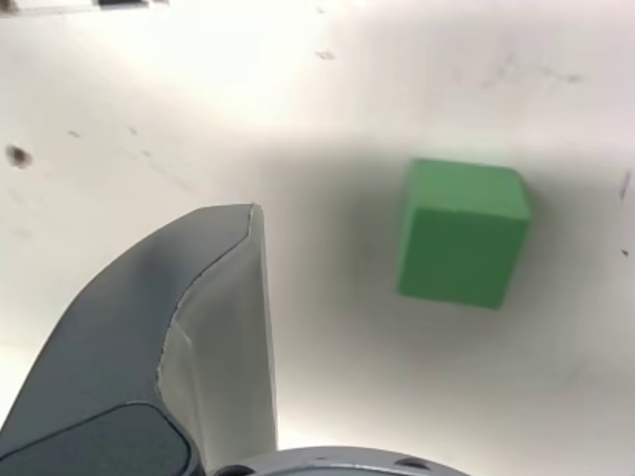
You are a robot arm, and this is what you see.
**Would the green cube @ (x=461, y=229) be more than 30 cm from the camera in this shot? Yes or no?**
no

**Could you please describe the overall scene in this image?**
A solid green block rests on a whitish surface that bears several small dark marks and scuffs. Part of a gripper, with a dark grey finger and a lighter inner face, enters from the lower left. Soft shadows surround the block, while other areas of the surface are brightly lit.

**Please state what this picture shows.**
The picture shows a green block on a pale, marked surface, with part of a dark grey gripper in the foreground.

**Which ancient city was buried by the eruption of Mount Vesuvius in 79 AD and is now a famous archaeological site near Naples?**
The ancient city was Pompeii.

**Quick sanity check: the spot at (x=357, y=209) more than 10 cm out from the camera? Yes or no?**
yes

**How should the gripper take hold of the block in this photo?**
By gently pinching two opposite sides.

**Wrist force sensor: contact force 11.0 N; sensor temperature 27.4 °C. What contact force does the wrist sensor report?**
The wrist sensor reports a contact force of 11.0 N.

